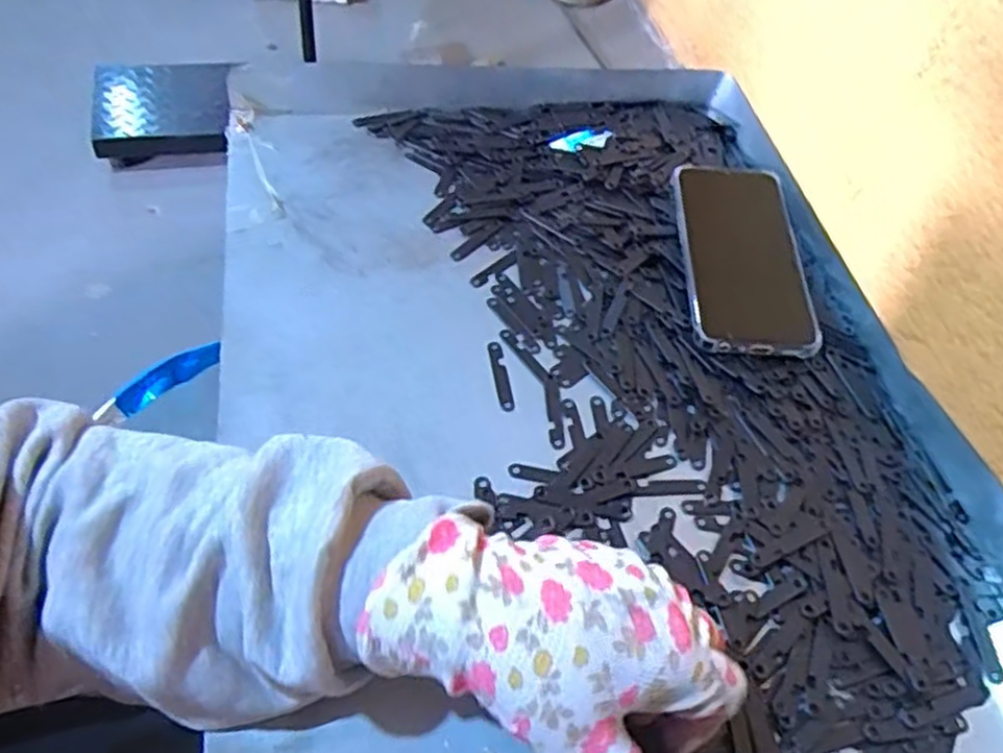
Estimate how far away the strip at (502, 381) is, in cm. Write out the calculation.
Edges: (493, 341), (508, 412)
True size ≈ 4.2 cm
Apparent size = √((508 − 493)² + (412 − 341)²) = 73 px
Focal length ≈ 770 px
Distance = focal length × true size ÷ apparent size = 770 × 4.2 ÷ 73 = 44.3 cm
